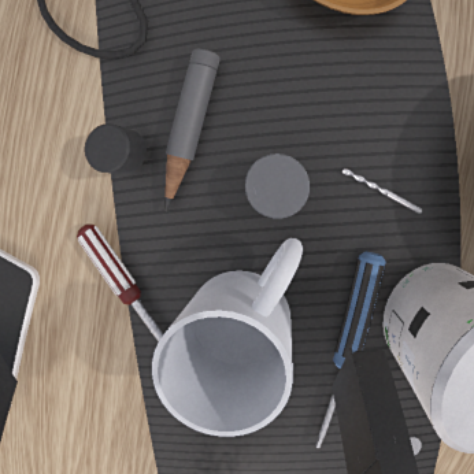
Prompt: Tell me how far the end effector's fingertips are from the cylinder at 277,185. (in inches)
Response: 5.6 inches.

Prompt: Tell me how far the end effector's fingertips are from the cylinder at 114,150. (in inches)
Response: 6.1 inches.

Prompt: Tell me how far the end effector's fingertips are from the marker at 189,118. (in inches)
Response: 6.6 inches.

